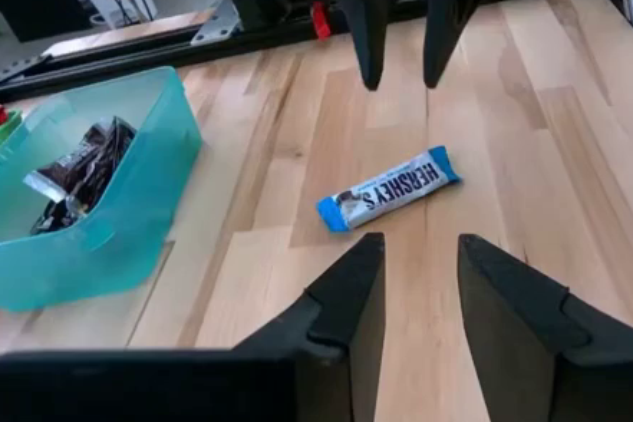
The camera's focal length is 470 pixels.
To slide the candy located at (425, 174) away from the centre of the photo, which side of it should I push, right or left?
Left.
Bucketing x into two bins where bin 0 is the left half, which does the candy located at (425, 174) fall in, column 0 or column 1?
Column 1.
